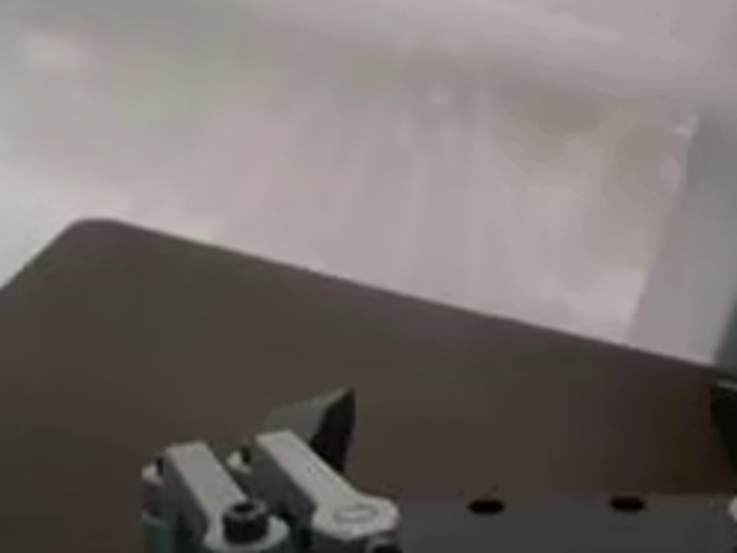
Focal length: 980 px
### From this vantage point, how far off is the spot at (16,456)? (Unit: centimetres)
Around 46.6 centimetres

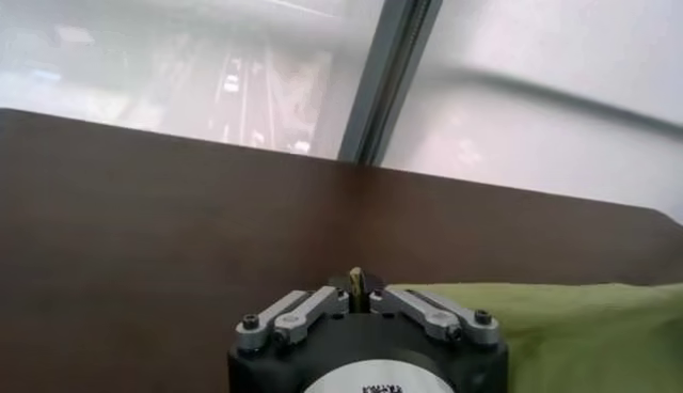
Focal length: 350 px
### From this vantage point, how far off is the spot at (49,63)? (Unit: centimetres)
Around 54.4 centimetres

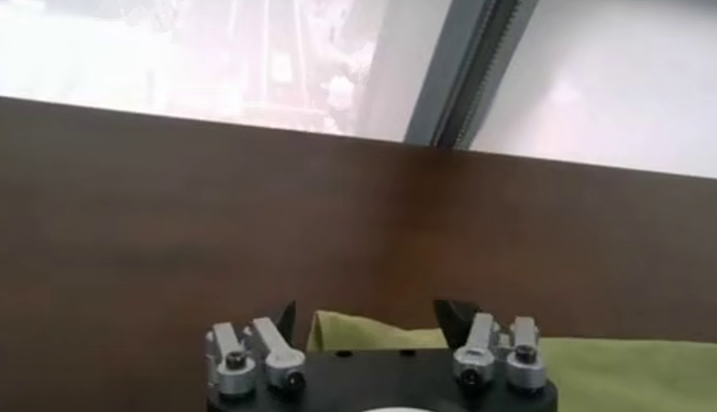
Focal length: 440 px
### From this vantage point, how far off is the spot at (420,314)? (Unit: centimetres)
Around 27.2 centimetres

